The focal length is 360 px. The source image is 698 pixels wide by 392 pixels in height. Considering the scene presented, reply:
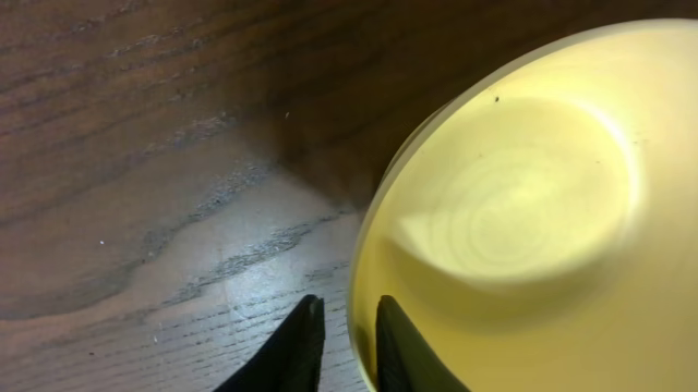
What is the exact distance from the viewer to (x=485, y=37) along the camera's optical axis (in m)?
0.11

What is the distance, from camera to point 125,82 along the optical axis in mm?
107

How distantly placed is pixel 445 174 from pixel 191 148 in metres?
0.08

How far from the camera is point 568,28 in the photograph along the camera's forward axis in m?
0.11

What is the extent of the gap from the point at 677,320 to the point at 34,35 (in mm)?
220

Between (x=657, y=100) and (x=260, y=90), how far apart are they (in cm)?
11.7

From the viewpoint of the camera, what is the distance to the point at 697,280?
0.12m

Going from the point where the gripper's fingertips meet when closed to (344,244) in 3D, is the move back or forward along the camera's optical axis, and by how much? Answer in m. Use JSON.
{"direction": "forward", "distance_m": 0.034}

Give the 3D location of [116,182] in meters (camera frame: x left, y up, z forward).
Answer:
(0.077, 0.004, 0.117)

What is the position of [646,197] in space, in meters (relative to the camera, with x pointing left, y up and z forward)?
(-0.101, -0.001, 0.117)

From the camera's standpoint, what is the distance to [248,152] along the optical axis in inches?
4.58

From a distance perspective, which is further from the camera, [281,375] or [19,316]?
[19,316]

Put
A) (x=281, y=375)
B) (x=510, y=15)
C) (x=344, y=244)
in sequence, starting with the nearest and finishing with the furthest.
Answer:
(x=281, y=375)
(x=510, y=15)
(x=344, y=244)

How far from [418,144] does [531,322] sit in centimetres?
7.9

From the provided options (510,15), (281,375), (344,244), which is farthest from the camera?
(344,244)

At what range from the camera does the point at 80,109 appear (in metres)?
0.11

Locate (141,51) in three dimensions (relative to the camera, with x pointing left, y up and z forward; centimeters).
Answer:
(6.1, 4.3, 10.5)

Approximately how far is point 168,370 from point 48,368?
0.05 m

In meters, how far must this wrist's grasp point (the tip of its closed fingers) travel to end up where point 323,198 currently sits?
0.04

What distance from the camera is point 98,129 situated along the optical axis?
0.365 ft

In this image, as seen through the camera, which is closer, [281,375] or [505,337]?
[281,375]

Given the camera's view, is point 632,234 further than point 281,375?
Yes

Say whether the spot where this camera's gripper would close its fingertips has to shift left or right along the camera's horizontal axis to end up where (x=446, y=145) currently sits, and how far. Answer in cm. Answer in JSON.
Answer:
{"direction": "right", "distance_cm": 3.1}

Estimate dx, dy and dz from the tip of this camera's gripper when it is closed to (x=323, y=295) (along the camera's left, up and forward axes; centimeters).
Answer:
(0.8, -0.4, 4.1)

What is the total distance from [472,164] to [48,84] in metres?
0.13

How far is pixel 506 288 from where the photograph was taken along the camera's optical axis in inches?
5.00

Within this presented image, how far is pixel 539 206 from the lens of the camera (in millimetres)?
118
